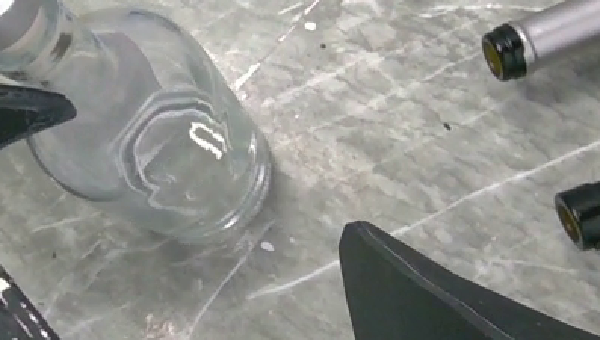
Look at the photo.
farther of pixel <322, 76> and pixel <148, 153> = pixel <322, 76>
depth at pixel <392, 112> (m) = 0.406
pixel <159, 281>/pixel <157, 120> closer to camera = pixel <157, 120>
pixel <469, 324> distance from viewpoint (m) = 0.090
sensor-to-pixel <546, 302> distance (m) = 0.371
